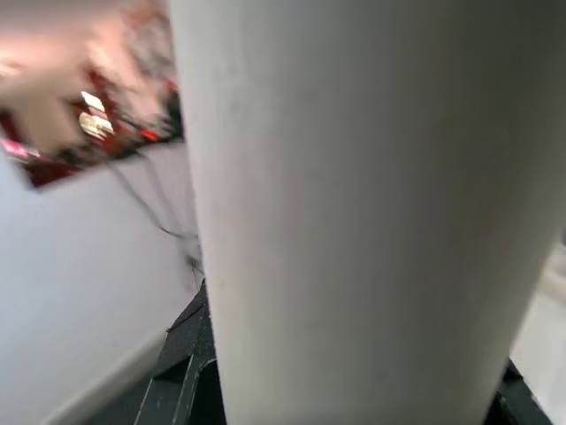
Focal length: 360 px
Is the distance from the camera to pixel (416, 158) greater than the distance to pixel (200, 406)?
A. No
B. Yes
A.
Guess how far pixel (412, 262) is from the lens.
A. 86 mm
B. 24 mm
C. 46 mm
D. 161 mm
C.
So is pixel (317, 368) further from the camera than 70 mm, would you say?
A. No
B. Yes
A.
If I'm looking through this camera, how far away is pixel (202, 366)?
A. 45 mm
B. 31 mm
C. 65 mm
D. 95 mm
C.
